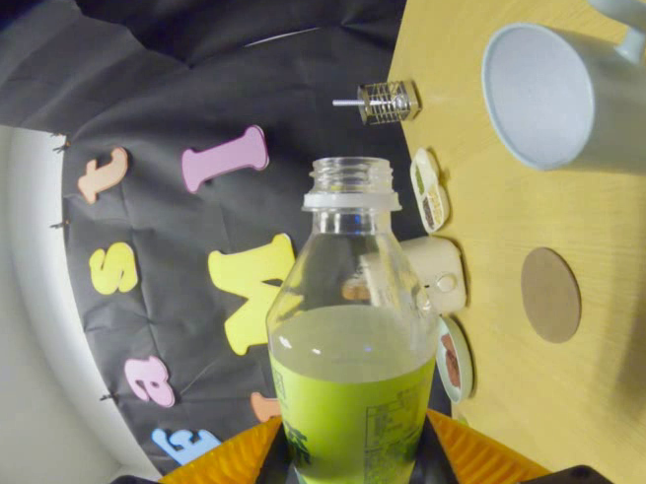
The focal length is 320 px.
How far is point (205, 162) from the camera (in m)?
0.755
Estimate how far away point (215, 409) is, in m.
0.902
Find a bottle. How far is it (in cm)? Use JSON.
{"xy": [353, 319], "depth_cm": 9.1}
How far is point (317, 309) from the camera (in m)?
0.092
